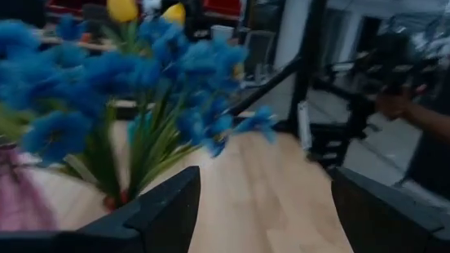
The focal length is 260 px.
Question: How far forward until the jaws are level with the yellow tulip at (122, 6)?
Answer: 33.5 centimeters

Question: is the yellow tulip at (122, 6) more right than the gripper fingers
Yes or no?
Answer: no

